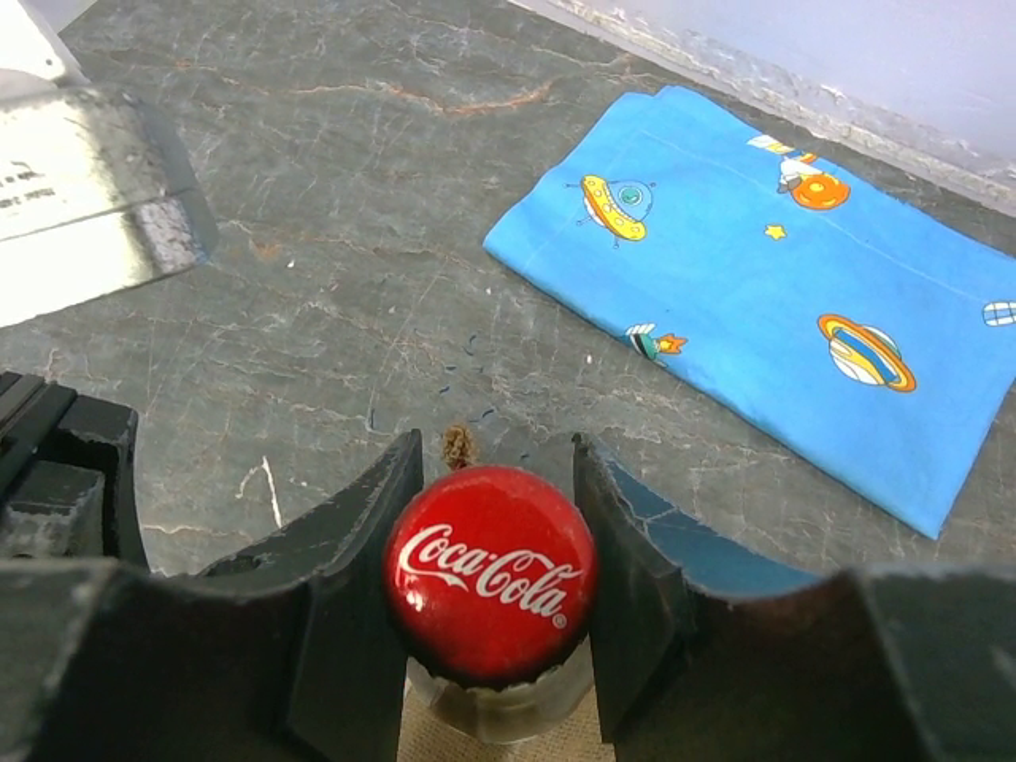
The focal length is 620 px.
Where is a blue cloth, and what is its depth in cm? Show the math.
Location: (810, 300)
Edge pixels: (577, 149), (994, 413)
Size in pixels = √((994 - 577)² + (413 - 149)²) = 494 px
Real size ≈ 28.3 cm
Distance = focal length · real size / size in pixels = 620 · 28.3 / 494 = 35.5 cm
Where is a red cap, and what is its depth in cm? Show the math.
Location: (492, 554)
Edge pixels: (491, 465), (491, 686)
Size in pixels = 686 - 465 = 221 px
Real size ≈ 3.2 cm
Distance = focal length · real size / size in pixels = 620 · 3.2 / 221 = 9.0 cm
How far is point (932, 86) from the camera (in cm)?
35.5
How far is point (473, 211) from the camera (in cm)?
39.1
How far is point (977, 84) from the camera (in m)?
0.343
